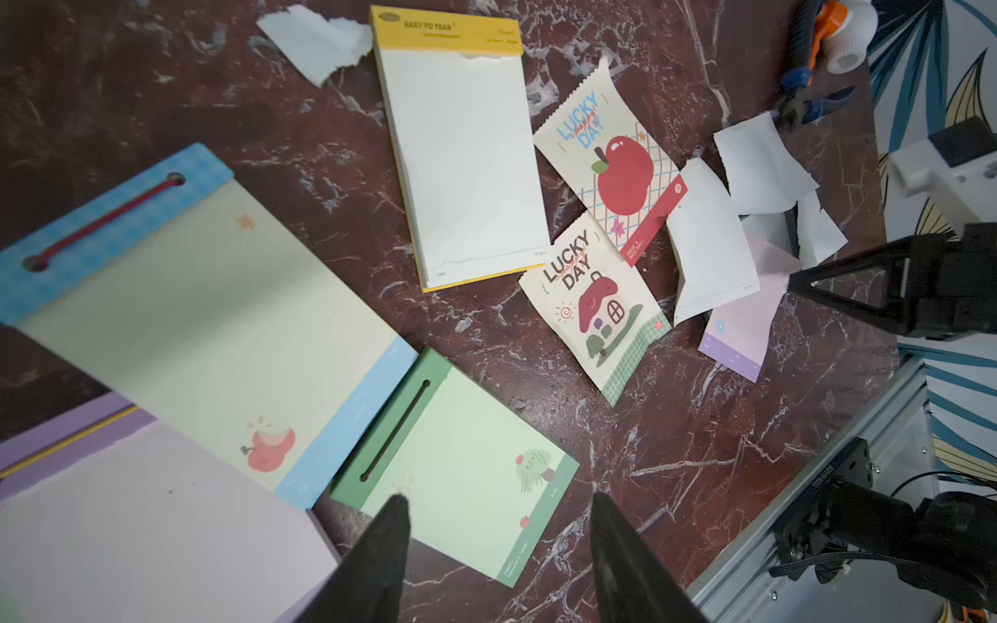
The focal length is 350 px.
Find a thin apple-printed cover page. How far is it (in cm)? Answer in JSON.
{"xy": [624, 178], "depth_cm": 27.4}
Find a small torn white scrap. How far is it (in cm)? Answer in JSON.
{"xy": [323, 46], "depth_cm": 19.2}
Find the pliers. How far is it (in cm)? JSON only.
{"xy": [818, 27], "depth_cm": 36.7}
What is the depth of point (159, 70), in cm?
16.7
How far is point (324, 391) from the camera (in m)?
0.181
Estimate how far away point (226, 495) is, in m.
0.167
